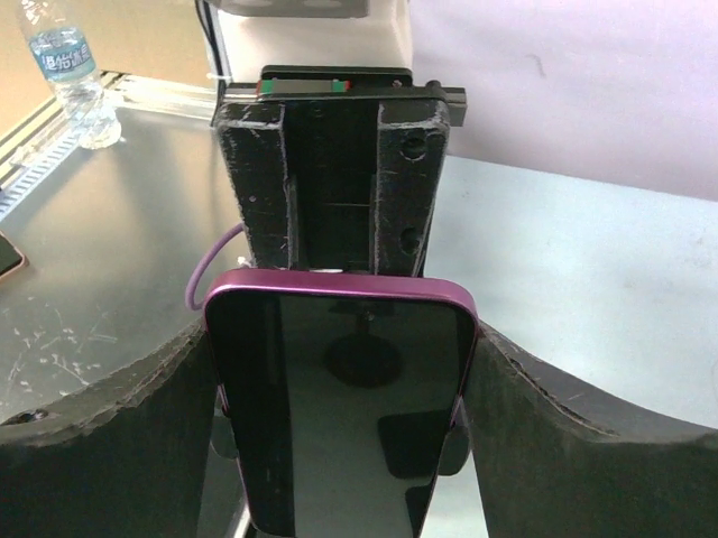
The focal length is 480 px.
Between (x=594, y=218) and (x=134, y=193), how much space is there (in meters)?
0.568

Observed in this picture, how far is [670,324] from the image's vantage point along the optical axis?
1.614 ft

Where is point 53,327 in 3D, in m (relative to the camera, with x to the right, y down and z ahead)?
(-0.305, 0.059, 0.467)

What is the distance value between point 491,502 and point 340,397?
1.79 inches

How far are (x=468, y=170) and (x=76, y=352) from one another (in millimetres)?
502

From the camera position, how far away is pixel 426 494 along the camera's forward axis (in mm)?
154

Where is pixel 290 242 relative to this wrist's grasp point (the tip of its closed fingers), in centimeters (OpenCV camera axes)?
(-1.8, -2.7, 2.0)

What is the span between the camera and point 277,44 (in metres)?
0.149

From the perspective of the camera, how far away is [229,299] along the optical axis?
118 millimetres

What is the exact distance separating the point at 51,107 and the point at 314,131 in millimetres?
758

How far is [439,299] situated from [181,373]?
0.203 feet

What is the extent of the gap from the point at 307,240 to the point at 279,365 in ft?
0.214

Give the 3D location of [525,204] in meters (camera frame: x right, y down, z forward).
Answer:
(0.204, -0.080, 0.601)

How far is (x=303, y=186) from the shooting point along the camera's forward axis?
171 mm

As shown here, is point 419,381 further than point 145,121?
No

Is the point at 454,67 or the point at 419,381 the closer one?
the point at 419,381

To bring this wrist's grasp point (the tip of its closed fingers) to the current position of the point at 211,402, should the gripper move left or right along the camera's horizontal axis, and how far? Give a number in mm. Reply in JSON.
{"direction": "left", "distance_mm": 34}

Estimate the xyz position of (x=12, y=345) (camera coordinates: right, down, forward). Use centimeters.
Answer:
(-33.6, 7.4, 45.2)

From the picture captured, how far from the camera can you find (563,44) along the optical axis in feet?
1.853

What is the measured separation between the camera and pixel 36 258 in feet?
1.719

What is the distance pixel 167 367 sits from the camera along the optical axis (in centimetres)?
10.1

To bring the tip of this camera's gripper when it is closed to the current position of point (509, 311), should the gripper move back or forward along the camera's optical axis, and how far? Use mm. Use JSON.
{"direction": "forward", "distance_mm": 350}

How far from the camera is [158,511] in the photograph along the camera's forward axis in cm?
9.3

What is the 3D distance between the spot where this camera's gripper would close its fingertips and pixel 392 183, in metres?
0.048

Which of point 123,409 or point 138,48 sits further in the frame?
point 138,48

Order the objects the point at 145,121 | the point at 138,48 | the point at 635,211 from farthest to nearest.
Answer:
the point at 138,48
the point at 145,121
the point at 635,211

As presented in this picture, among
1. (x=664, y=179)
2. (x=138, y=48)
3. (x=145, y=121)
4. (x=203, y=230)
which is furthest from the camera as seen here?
(x=138, y=48)
